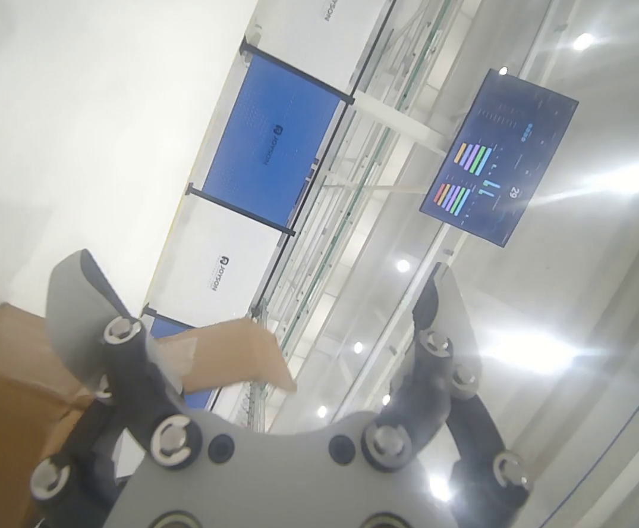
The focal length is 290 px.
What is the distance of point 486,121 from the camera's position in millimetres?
3403

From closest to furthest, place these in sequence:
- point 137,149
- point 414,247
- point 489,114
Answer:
point 137,149
point 489,114
point 414,247

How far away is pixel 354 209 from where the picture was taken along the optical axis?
4.504 m

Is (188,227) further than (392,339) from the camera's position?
No

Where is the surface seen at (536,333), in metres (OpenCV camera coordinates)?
(3.081, 0.989, 4.308)

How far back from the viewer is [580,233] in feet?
12.876

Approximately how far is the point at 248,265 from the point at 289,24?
2.488 meters

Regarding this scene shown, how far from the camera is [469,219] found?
3.663m

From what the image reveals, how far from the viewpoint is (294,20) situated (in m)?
2.633

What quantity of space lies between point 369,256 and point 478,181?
1968 millimetres

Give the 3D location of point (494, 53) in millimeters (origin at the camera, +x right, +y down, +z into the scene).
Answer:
(2381, -2835, 3820)

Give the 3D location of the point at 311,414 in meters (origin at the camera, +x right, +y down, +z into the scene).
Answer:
(-0.169, 3.027, 5.846)

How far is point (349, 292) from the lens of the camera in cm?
518.4

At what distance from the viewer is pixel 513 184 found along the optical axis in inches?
140.08

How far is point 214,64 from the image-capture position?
0.330 meters

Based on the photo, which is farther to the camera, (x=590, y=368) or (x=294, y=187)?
(x=590, y=368)

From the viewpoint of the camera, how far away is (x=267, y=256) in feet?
10.383

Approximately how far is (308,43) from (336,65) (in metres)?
0.345

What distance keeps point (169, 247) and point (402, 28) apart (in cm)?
394.6

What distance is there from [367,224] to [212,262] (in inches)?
107.20

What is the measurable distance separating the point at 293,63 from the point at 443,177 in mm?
2147

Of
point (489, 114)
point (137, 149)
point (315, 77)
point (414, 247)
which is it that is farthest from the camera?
point (414, 247)

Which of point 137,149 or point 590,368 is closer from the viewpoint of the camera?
point 137,149
